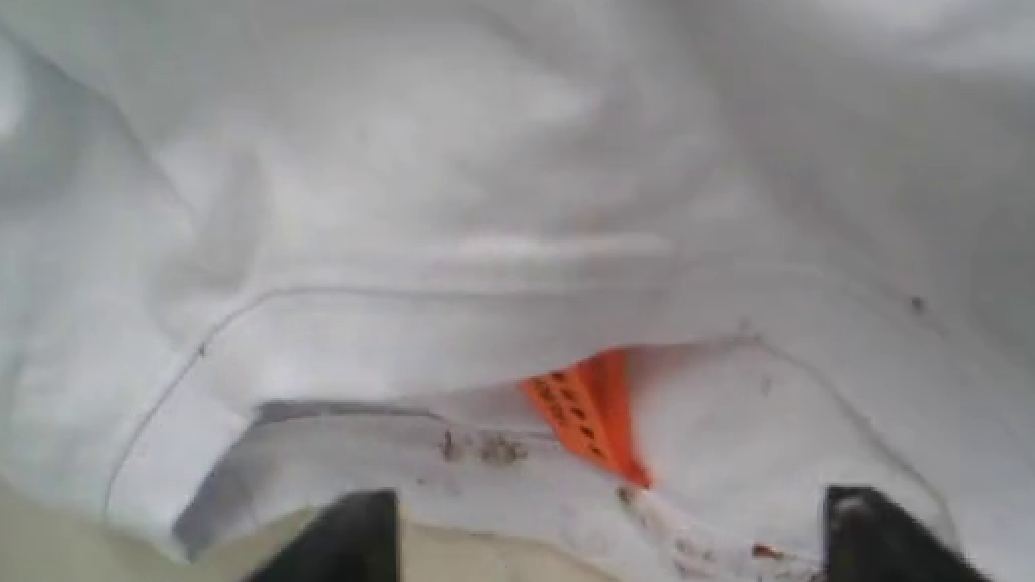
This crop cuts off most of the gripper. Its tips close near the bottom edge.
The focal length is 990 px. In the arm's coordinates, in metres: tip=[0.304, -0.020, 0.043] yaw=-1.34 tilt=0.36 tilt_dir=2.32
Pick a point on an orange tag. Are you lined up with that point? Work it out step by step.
Orange tag: at (585, 403)
Spot straight below the gripper: (705, 344)
Gap right in the picture ≈ -0.018 m
Gap up in the picture ≈ -0.010 m
Picture right, in the arm's axes = (cos(yaw), sin(yaw)) = (cos(-1.34), sin(-1.34)) = (0.229, -0.973)
Picture up, in the arm's axes = (-sin(yaw), cos(yaw)) = (0.973, 0.229)
Move = gap right * picture right + gap up * picture up = -0.018 * (0.229, -0.973) + (-0.010) * (0.973, 0.229) = (-0.014, 0.015) m
New position = tip + move = (0.304, -0.020) + (-0.014, 0.015) = (0.290, -0.005) m
Distance to move = sqrt((-0.014)^2 + 0.015^2) = 0.021 m
Lined up (within 0.02 m)? 0.021 >= 0.02, so no
